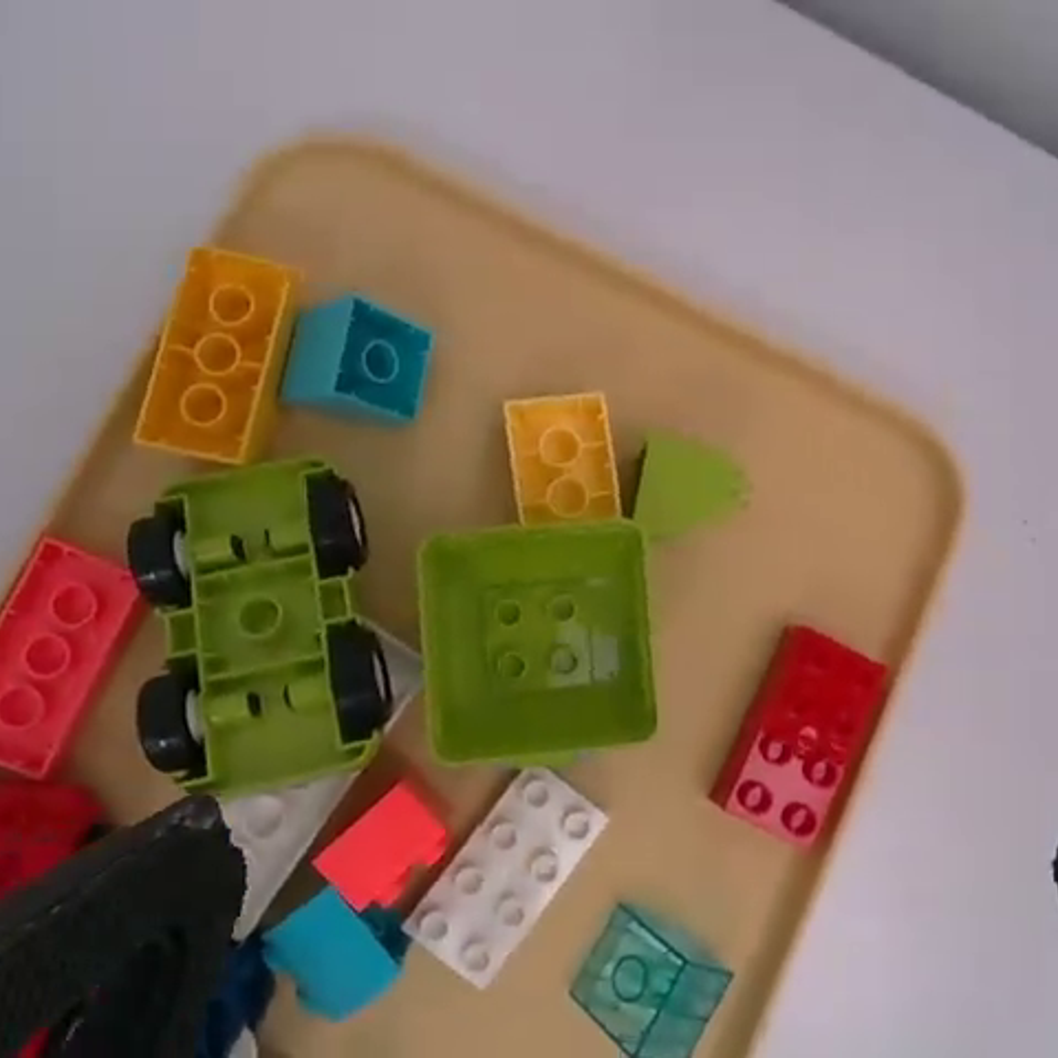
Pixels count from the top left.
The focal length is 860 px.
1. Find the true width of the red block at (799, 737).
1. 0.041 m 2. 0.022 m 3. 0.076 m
1. 0.041 m
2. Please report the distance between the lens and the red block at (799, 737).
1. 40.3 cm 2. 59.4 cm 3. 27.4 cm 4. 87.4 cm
3. 27.4 cm
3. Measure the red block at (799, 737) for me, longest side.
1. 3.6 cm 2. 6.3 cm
2. 6.3 cm
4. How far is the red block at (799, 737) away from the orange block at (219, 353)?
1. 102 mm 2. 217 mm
2. 217 mm
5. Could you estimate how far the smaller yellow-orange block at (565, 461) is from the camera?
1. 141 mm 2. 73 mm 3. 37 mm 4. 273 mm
4. 273 mm
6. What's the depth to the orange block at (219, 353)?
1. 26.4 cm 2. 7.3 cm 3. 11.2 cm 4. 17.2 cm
1. 26.4 cm
